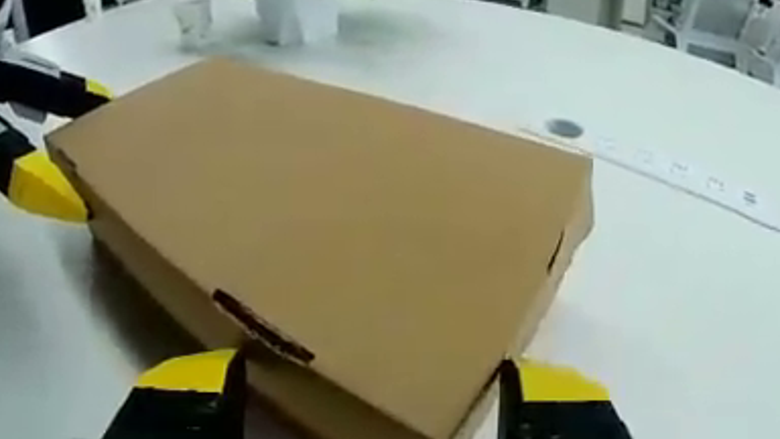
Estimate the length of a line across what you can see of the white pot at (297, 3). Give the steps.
True size ≈ 13.7 cm
Opposite edges: (256, 6), (340, 6)
Size in pixels = 340 - 256 = 84 px
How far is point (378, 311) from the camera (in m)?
0.114
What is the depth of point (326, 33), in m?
0.696
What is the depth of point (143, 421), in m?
0.066
